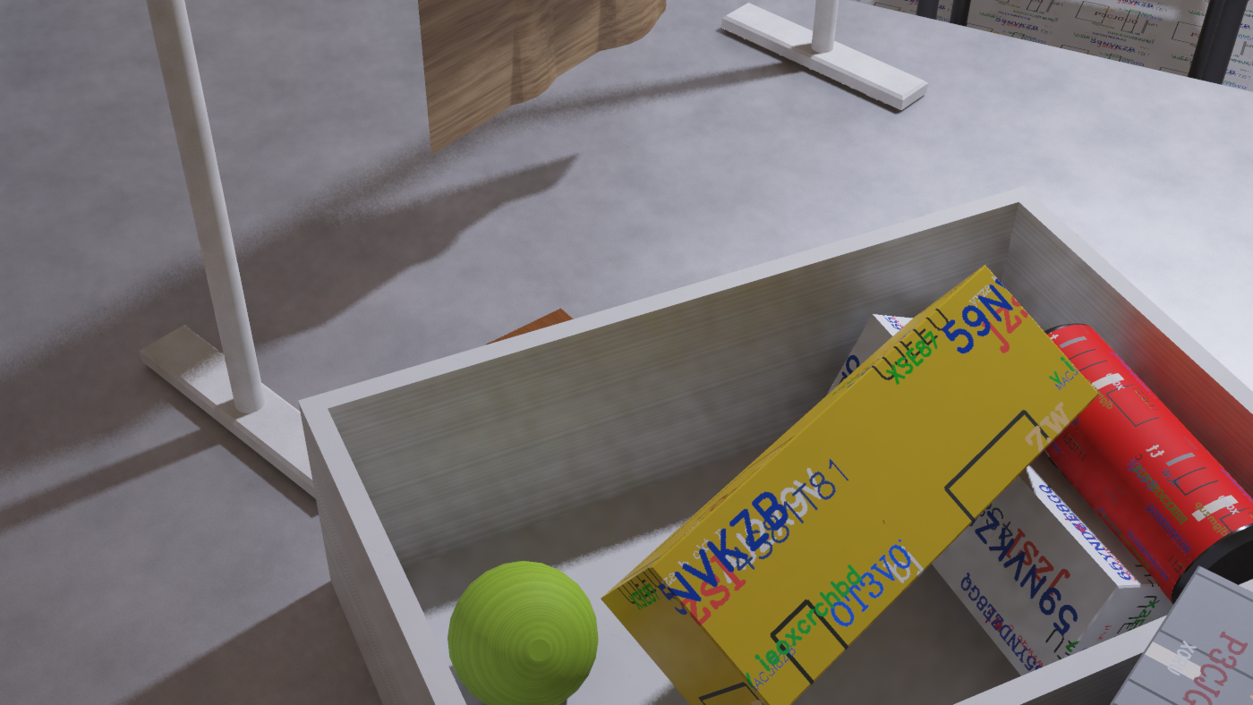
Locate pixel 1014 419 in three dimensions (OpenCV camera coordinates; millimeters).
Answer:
(158, 27, 630)

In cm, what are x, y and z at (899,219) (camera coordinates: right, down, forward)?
(17.0, -8.3, 96.7)

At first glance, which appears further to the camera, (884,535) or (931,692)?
(931,692)

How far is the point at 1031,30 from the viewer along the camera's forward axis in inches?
106.46

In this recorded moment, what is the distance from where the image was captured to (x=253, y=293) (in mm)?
908

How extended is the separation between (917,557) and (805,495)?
0.167 feet

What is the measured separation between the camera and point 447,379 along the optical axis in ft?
2.244

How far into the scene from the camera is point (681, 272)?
0.926 metres

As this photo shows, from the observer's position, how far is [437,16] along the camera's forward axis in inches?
31.73

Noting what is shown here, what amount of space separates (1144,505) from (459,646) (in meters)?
0.293

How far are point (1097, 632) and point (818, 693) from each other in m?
0.126

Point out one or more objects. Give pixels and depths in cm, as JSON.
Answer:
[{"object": "can", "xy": [1150, 473], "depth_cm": 64.8}]

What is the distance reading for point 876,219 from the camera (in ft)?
3.173

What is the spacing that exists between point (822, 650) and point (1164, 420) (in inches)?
7.86

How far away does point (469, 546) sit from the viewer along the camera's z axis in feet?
2.494

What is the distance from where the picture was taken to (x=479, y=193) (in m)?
0.983

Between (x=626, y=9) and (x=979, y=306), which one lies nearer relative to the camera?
(x=979, y=306)

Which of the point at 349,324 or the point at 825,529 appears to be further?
the point at 349,324
